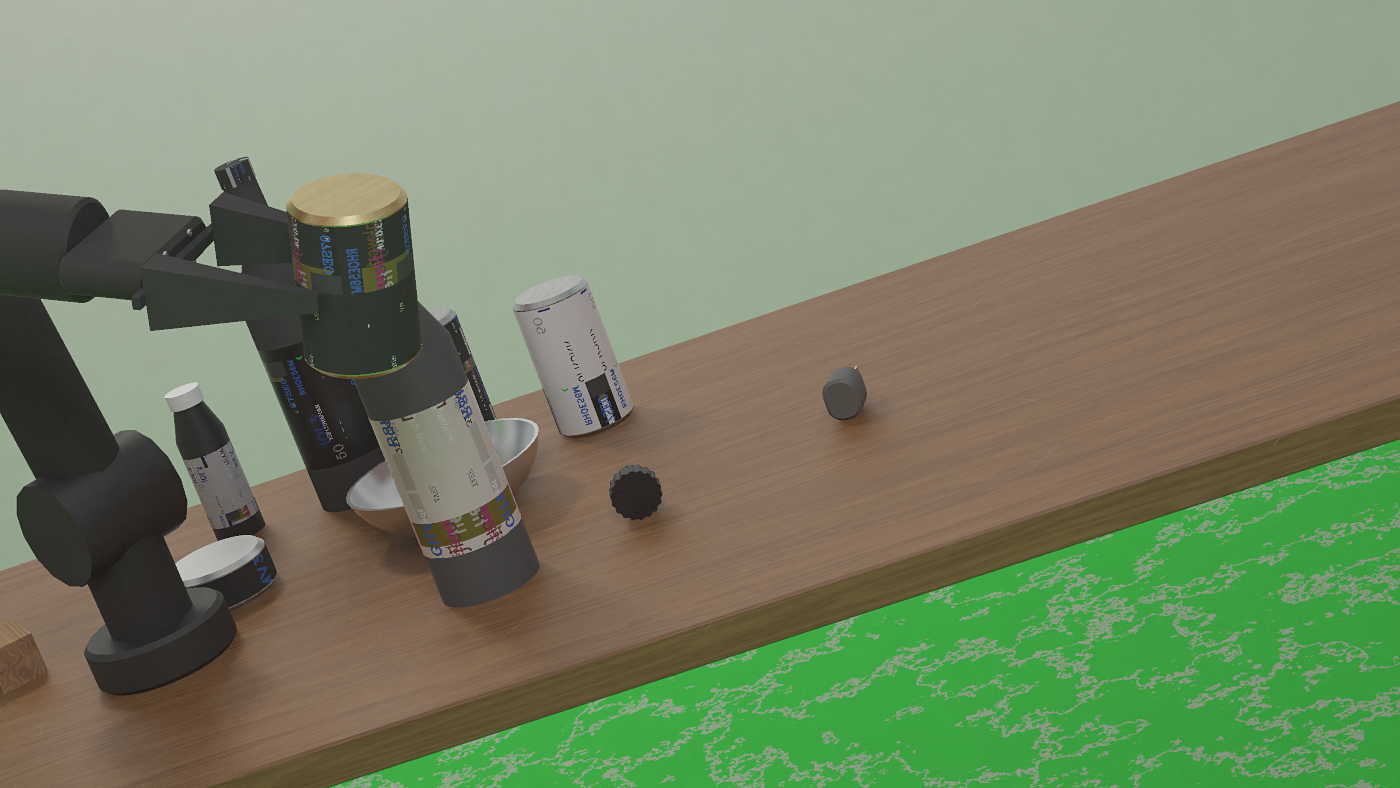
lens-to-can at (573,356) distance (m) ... 2.2
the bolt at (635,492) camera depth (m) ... 2.0
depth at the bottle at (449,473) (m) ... 1.9
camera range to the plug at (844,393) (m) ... 2.0
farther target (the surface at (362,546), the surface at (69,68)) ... surface at (69,68)
